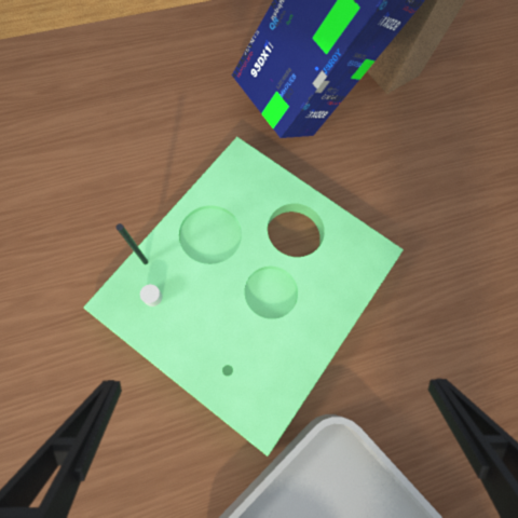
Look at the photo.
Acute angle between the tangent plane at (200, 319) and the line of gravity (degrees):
90 degrees
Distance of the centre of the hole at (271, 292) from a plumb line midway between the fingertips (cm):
6 cm
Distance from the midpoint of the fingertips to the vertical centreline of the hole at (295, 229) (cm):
11 cm
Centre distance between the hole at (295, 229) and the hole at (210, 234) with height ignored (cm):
6 cm
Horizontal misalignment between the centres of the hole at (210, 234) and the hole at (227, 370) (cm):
10 cm
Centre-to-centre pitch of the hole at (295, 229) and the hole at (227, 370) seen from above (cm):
11 cm
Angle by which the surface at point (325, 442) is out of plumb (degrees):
90 degrees
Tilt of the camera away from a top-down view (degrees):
17 degrees
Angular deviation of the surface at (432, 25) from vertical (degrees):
0 degrees
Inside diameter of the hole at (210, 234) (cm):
5 cm
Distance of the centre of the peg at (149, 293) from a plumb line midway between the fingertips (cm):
9 cm
